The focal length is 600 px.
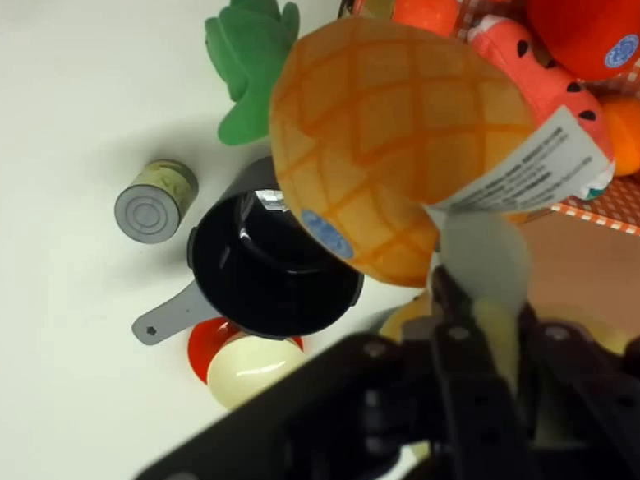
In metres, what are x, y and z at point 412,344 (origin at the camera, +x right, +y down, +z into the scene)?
(0.021, 0.023, 0.132)

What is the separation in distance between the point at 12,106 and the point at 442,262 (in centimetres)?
40.1

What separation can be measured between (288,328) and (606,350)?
0.316m

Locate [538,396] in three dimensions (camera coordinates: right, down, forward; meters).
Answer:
(0.045, 0.032, 0.120)

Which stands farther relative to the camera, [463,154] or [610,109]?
[610,109]

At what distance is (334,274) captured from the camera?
45.1 centimetres

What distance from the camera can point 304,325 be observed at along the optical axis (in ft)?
1.398

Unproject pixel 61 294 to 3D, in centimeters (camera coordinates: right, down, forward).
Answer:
(-21.2, 4.5, 51.2)

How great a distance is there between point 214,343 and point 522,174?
15.64 inches

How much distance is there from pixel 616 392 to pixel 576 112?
1.044 ft

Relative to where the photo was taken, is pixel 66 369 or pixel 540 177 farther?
pixel 66 369

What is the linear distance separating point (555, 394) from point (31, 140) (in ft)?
1.458

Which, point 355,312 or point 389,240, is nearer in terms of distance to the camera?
point 389,240

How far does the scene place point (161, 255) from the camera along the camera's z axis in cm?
49.6

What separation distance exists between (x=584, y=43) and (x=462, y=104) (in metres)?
0.226

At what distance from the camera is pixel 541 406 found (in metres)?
0.118

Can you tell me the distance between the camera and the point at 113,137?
45.6 cm

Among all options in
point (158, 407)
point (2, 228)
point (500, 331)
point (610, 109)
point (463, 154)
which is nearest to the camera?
point (500, 331)

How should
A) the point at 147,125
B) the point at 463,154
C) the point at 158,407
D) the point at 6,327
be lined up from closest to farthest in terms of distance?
the point at 463,154 < the point at 147,125 < the point at 6,327 < the point at 158,407

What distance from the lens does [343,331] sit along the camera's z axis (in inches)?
20.50

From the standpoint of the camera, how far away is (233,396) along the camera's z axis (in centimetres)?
50.6

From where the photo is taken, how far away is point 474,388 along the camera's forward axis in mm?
100

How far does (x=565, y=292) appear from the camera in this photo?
0.428 m
